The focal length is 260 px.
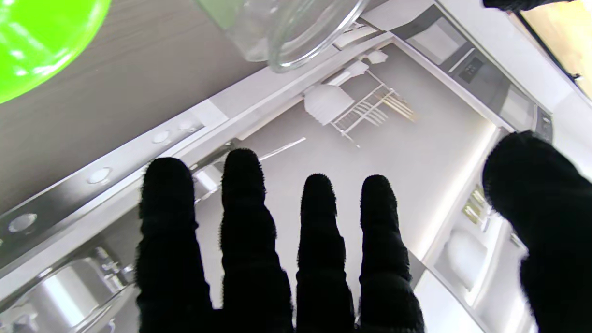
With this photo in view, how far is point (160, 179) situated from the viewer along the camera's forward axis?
100mm

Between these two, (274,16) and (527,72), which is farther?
(527,72)

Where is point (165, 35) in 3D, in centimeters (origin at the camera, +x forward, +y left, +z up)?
(29.2, 14.3, 14.4)

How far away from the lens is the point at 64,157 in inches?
13.74

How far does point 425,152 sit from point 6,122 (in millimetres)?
640

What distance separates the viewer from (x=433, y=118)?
2.047 ft

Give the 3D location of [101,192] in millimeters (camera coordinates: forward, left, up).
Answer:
(394, 286, -38)

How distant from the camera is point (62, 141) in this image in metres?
0.320

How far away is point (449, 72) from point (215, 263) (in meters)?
0.763

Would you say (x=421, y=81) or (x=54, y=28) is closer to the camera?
(x=54, y=28)

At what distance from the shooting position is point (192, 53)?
352 mm

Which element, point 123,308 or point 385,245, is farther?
point 123,308

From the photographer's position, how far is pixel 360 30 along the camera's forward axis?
701mm

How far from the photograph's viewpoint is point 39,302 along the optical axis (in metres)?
0.335

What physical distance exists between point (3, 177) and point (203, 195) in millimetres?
226

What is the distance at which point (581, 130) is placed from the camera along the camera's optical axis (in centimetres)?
82.3

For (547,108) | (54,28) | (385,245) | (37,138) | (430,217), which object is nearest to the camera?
(385,245)

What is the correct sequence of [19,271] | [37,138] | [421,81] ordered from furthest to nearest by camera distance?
[421,81] → [19,271] → [37,138]

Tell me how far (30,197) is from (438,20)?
109.5 cm

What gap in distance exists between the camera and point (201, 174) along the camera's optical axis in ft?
1.460

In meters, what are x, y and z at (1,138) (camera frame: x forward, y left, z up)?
(0.257, 0.284, 0.026)

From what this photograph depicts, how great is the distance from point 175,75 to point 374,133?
385 millimetres

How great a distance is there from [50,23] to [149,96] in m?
0.235
